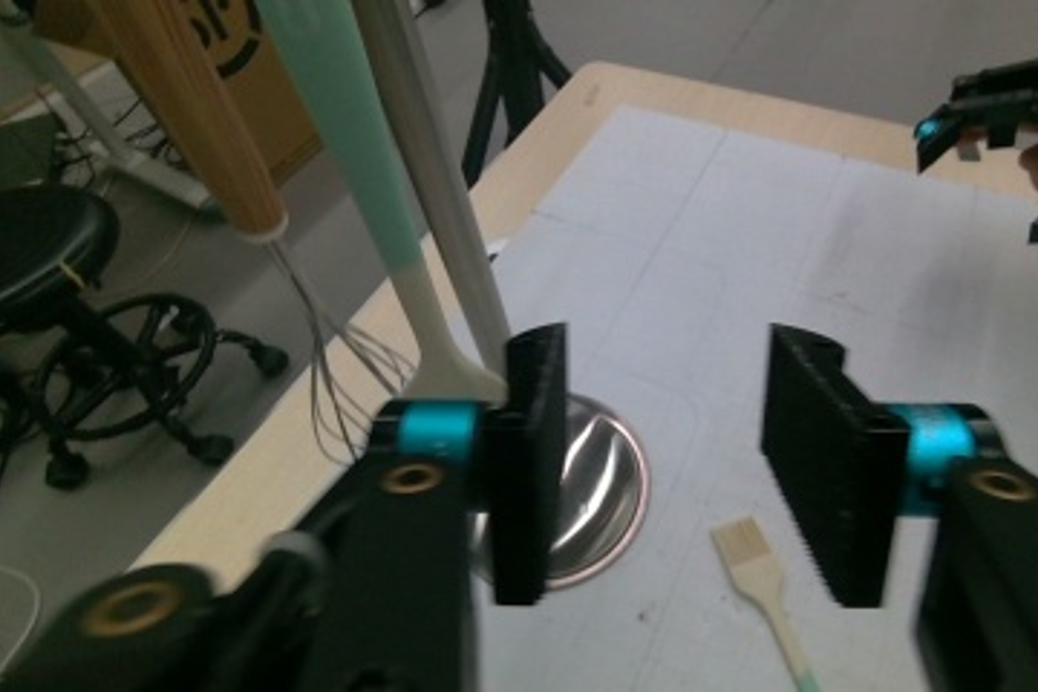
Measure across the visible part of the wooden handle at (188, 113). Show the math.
True size ≈ 1.7 cm
Endpoints: (166, 126), (227, 93)
Size in pixels = √((227 − 166)² + (126 − 93)²) = 69 px
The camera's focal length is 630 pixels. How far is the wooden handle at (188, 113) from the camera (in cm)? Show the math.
Distance = focal length × true size / size in pixels = 630 × 1.7 / 69 = 15.5 cm
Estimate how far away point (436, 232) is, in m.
0.241
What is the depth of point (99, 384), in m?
1.127
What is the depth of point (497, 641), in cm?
37.9
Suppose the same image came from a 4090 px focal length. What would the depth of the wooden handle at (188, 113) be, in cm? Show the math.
Distance = focal length × true size / size in pixels = 4090 × 1.7 / 69 = 100.8 cm
